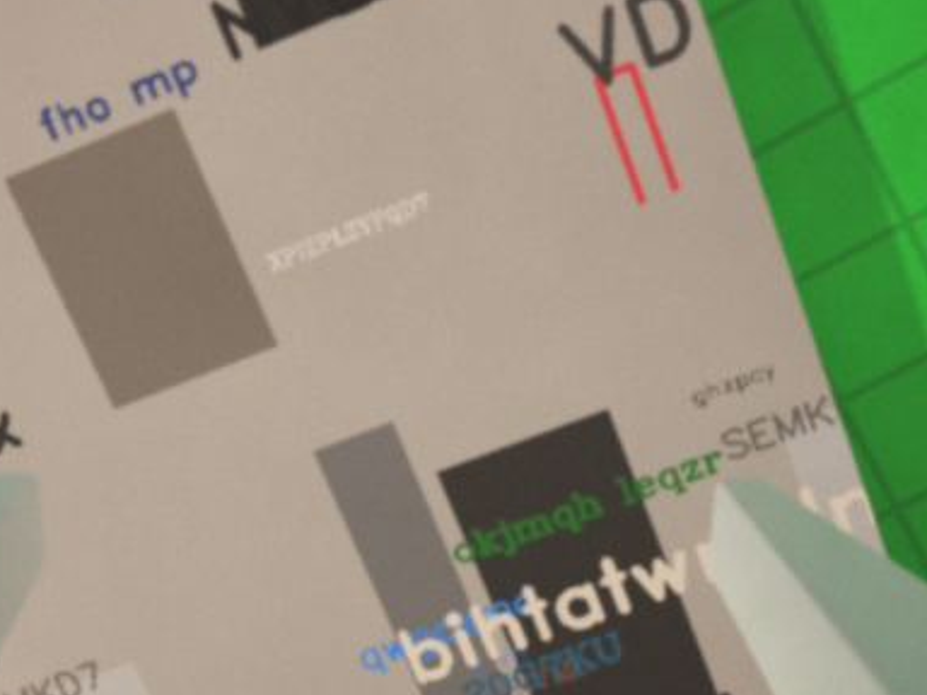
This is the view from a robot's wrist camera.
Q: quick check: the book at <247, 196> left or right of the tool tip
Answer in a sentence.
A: With the gripper as reference, the book at <247, 196> sits to the left.
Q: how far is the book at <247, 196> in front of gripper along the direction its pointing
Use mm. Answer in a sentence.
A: The forward offset of the book at <247, 196> from the gripper's fingertips along the approach axis is 52 millimeters.
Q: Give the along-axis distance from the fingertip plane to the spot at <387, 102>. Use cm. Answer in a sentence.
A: The approach depth from the fingertips to the spot at <387, 102> is about 5.2 centimeters.
